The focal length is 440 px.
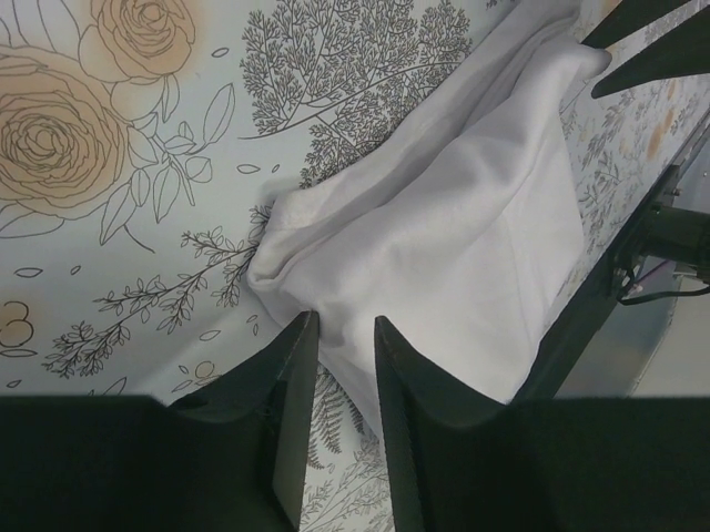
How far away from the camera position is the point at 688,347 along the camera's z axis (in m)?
1.00

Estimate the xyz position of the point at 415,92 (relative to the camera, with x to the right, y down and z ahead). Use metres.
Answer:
(0.031, -0.080, 0.197)

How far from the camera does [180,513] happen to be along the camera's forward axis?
4.2cm

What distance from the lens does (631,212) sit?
19.35 inches

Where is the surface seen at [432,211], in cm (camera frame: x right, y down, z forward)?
(3.2, -2.2, 16.1)

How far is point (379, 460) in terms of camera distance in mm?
271

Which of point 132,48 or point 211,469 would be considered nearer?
point 211,469

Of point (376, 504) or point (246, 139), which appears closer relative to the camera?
point (246, 139)

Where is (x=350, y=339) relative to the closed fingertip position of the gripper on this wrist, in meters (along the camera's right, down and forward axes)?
(0.003, 0.008, 0.014)

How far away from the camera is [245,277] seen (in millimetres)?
164

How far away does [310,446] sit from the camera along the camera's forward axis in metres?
0.22

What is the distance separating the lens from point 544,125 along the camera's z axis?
0.18m

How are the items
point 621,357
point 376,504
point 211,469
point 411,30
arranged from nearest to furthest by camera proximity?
point 211,469 < point 411,30 < point 376,504 < point 621,357

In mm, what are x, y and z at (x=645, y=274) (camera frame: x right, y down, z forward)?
(402, 6, 578)

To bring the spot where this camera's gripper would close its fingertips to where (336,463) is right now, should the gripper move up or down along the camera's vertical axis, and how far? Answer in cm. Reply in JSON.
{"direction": "down", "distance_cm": 9.0}

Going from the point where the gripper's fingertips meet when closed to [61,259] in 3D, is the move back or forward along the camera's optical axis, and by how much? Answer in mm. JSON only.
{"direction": "back", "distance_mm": 29}

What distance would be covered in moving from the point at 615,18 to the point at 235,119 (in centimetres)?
18.7

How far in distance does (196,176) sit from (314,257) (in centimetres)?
4.8

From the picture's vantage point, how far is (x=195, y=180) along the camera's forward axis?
14.0 centimetres

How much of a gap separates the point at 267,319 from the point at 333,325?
0.106 ft

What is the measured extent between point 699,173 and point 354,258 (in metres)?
0.80

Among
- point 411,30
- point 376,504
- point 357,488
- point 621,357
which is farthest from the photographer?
point 621,357

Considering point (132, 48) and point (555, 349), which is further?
point (555, 349)

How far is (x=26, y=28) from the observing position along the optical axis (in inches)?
4.01

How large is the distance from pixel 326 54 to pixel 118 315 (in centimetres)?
11.6

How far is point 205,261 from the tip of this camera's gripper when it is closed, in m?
0.05

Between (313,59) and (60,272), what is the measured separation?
0.11 meters
